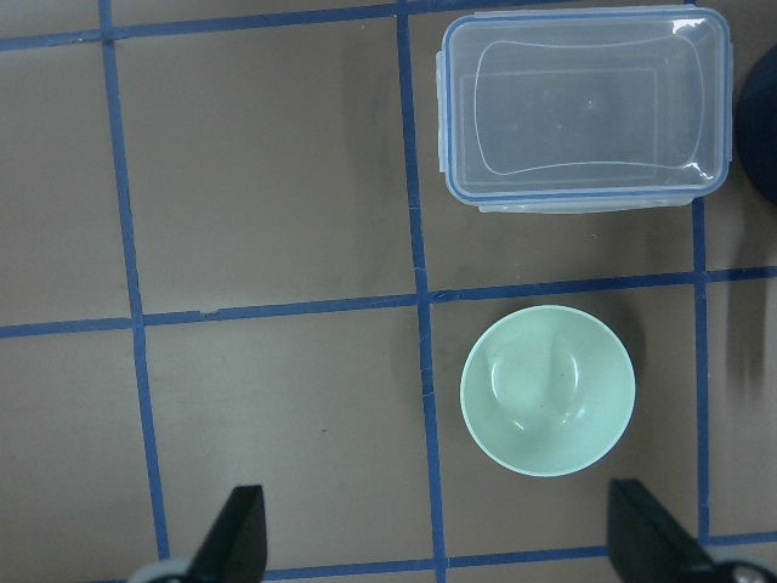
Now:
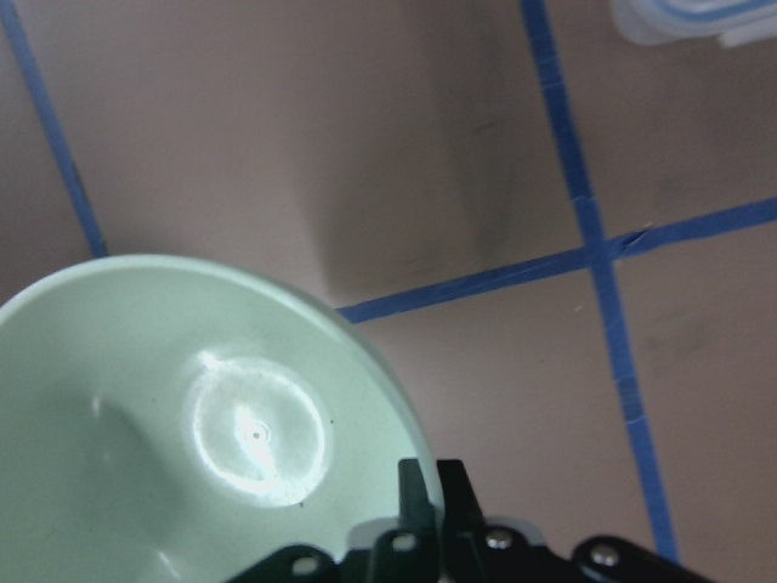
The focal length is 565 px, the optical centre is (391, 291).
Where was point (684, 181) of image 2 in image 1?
[469, 270]
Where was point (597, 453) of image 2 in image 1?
[405, 412]
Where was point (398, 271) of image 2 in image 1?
[314, 288]
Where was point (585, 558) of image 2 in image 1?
on the gripper
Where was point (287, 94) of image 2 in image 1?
[273, 177]
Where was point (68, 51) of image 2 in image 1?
[145, 119]
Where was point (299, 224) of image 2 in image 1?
[262, 249]
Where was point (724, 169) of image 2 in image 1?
[488, 268]
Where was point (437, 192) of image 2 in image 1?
[345, 249]
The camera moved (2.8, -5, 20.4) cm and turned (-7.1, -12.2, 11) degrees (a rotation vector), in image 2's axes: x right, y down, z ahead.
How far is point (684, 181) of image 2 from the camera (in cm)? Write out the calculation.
Same point in image 1: (469, 270)
Lens distortion: small
Corrected for the turn = (469, 270) rotated by (7.1, 12.2, -11) degrees = (586, 169)
Parallax in x = 586 - 684 = -98 px
Pixels from centre = 586 - 391 = 195 px
Depth = (focal length * move right - pixels from centre * move ahead) / parallax = (565 * 2.8 - 195 * 20.4) / (-98) = (1582 - 3978) / (-98) = -2396 / (-98) = 24.4 cm
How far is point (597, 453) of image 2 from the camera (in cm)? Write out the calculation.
Same point in image 1: (405, 412)
Lens distortion: small
Corrected for the turn = (405, 412) rotated by (7.1, 12.2, -11) degrees = (543, 327)
Parallax in y = 327 - 453 = -126 px
Pixels from centre = 327 - 291 = 36 px
Depth = (focal length * move down - pixels from centre * move ahead) / parallax = (565 * (-5) - 36 * 20.4) / (-126) = (-2825 - 734.4) / (-126) = -3559.4 / (-126) = 28.2 cm
